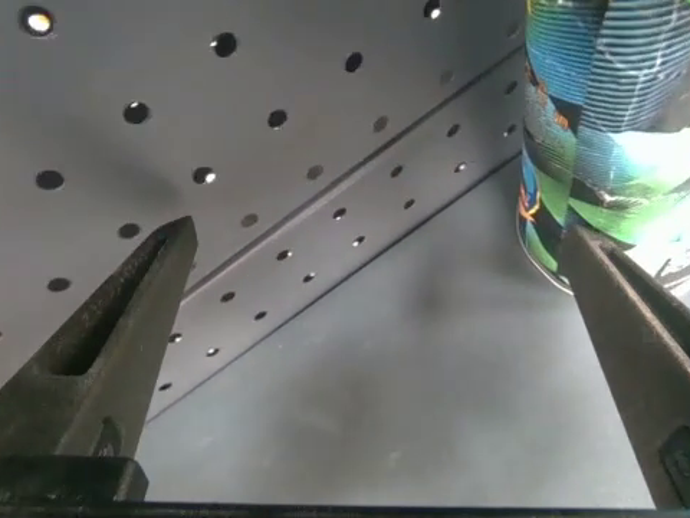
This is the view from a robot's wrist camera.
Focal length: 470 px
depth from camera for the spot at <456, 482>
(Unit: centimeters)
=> It's about 17.1 cm away.
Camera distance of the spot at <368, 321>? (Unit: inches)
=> Roughly 8.0 in from the viewpoint.
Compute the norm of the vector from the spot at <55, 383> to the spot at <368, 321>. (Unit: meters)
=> I get 0.140 m.
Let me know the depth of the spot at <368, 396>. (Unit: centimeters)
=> Approximately 19.1 cm.
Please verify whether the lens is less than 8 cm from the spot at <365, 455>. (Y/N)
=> N
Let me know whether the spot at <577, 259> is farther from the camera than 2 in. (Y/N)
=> Y
